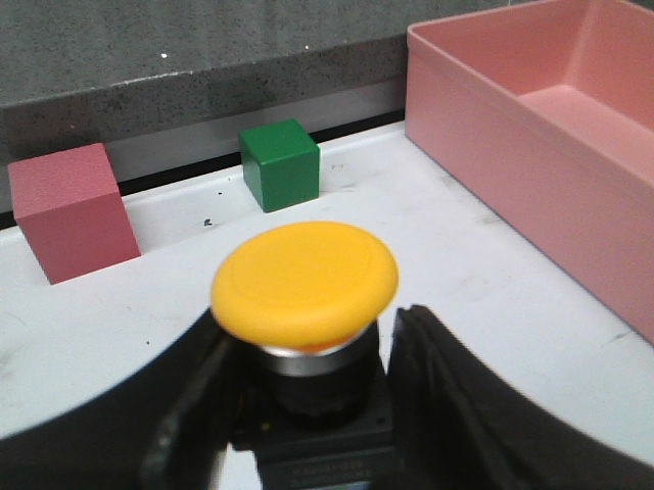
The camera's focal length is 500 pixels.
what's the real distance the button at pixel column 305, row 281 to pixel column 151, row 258 0.287 metres
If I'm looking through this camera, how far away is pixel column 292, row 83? 0.413 metres
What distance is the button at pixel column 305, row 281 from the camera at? 0.097 metres
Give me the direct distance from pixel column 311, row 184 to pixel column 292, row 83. 0.087 metres
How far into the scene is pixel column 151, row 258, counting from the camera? 0.357 metres
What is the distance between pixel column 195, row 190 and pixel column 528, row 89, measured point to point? 0.364 metres
